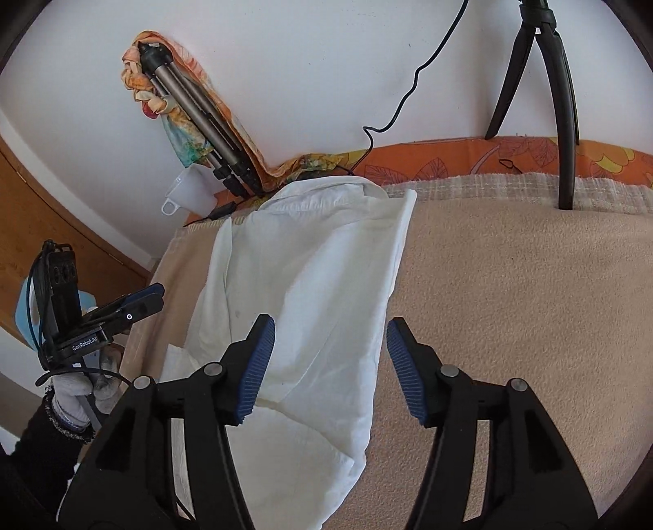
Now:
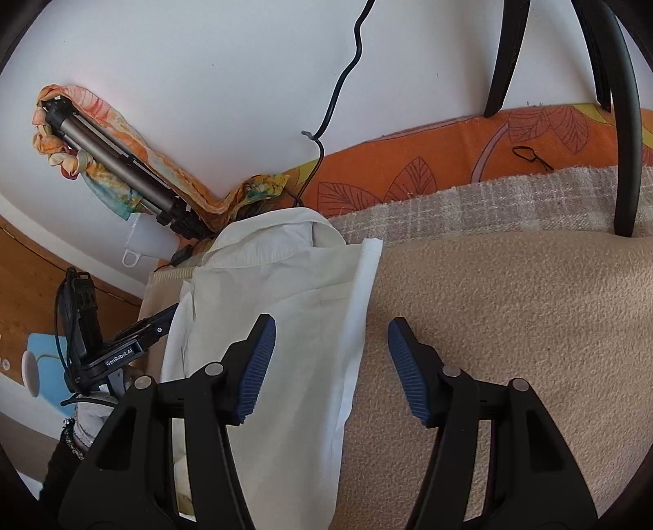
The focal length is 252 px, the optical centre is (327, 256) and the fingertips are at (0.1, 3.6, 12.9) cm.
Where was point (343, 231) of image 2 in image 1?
[387, 192]
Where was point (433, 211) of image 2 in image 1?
[445, 187]
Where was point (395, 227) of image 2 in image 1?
[421, 193]
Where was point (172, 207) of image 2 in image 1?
[237, 162]
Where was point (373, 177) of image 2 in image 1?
[406, 166]
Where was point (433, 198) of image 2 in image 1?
[445, 180]
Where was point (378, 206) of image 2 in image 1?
[410, 182]
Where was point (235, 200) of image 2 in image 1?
[290, 169]
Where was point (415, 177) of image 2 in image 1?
[434, 169]
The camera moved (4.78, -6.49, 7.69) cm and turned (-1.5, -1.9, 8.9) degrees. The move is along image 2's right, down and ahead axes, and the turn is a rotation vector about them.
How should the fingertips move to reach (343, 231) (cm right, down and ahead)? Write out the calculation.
Same point in image 1: (387, 192)
Lens distortion: too large to triangulate
Estimated depth ≈ 17.5 cm
Right of the camera = (x − centre x) × depth / focal length = (343 − 327) × 17.5 / 252 = 1.1 cm
Down from the camera = (y − centre y) × depth / focal length = (231 − 256) × 17.5 / 252 = -1.7 cm
Offset = (right, down, depth) − fingertips = (1.1, -1.7, 17.5) − (0.1, 3.6, 12.9) = (1.0, -5.3, 4.6) cm
Between the fingers? no
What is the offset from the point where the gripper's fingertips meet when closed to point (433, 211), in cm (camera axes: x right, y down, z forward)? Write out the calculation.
Same point in image 1: (445, 187)
Lens distortion: too large to triangulate
Estimated depth ≈ 14.0 cm
Right of the camera ≈ 6.3 cm
Down from the camera ≈ -2.7 cm
Offset = (right, down, depth) − fingertips = (6.3, -2.7, 14.0) − (0.1, 3.6, 12.9) = (6.2, -6.3, 1.1) cm
Between the fingers? no
